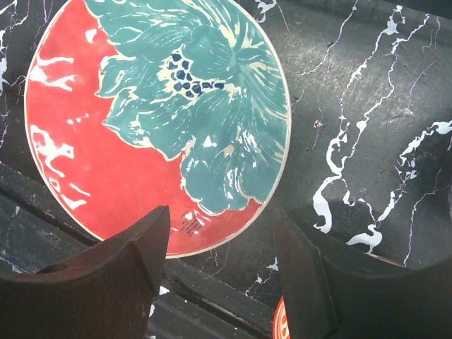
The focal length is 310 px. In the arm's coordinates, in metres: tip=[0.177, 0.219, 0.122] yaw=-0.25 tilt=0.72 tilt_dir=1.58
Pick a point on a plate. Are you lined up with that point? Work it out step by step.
Plate: pixel (159, 114)
Spot straight below the gripper: (239, 174)
Offset right in the image: about -0.066 m
Offset up in the image: about 0.045 m
Image right, in the arm's axes = (cos(yaw), sin(yaw)) = (cos(-0.25), sin(-0.25)) = (0.969, -0.247)
Image up, in the arm's axes = (-sin(yaw), cos(yaw)) = (0.247, 0.969)
Move = offset right * image right + offset up * image up = -0.066 * (0.969, -0.247) + 0.045 * (0.247, 0.969) = (-0.053, 0.060) m
New position = tip + move = (0.177, 0.219) + (-0.053, 0.060) = (0.124, 0.279) m
Length of the move = sqrt((-0.053)^2 + 0.060^2) = 0.080 m
Lined up (within 0.02 m)? 0.080 >= 0.02, so no
